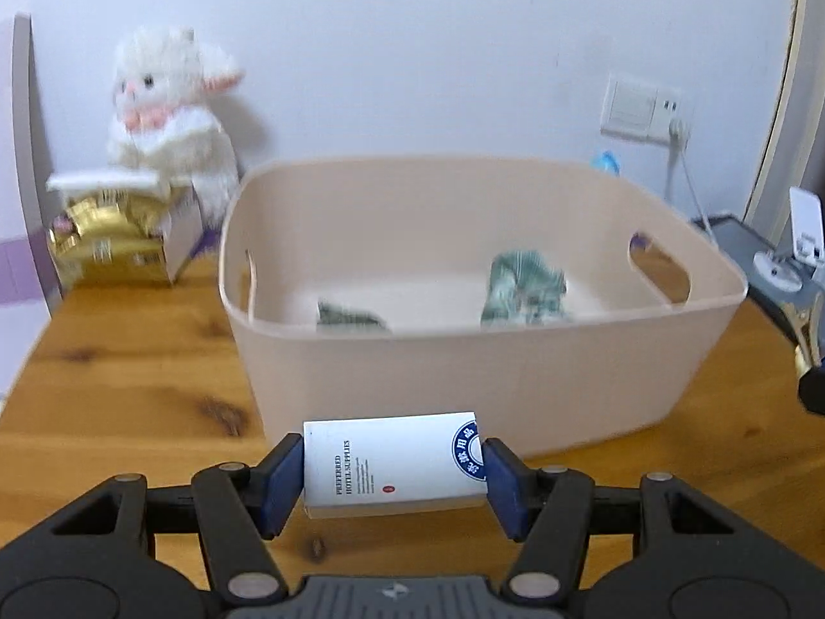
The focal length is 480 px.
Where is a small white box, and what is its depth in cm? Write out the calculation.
Pixel: (391, 458)
Opposite edges: (389, 417), (395, 514)
Span in the image = √((395 - 389)² + (514 - 417)²) = 97 px
True span ≈ 2.9 cm
Depth = focal length · true span / span in the image = 480 · 2.9 / 97 = 14.4 cm
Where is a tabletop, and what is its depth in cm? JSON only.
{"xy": [126, 374], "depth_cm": 30.6}
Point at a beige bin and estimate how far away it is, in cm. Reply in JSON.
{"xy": [459, 374], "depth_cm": 19.0}
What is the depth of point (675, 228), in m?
0.288
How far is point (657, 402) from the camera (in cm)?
25.2
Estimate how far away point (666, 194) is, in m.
0.673
